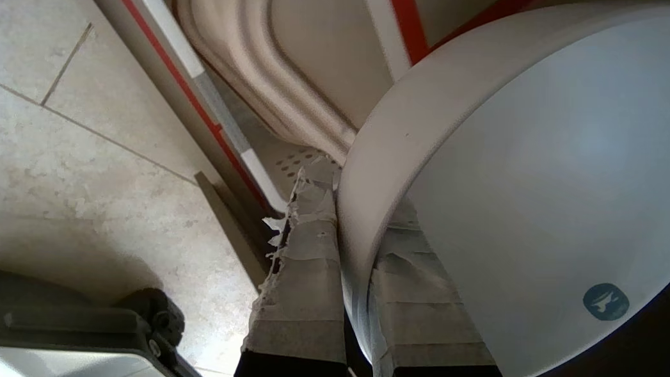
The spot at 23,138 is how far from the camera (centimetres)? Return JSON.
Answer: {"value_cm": 52.7}
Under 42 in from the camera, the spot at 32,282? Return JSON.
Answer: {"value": true}
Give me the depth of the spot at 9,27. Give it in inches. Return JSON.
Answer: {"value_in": 18.8}
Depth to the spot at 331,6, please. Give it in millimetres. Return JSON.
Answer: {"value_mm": 237}
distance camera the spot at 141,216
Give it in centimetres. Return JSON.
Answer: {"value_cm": 64.7}
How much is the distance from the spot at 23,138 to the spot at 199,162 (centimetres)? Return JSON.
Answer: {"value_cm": 23.6}
